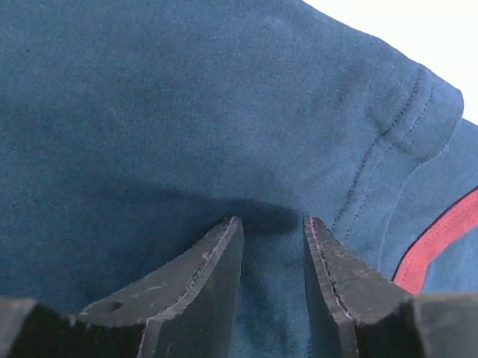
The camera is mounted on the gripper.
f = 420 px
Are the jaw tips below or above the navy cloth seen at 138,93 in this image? below
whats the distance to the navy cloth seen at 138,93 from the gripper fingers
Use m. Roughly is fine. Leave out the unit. 0.06
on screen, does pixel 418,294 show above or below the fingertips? below
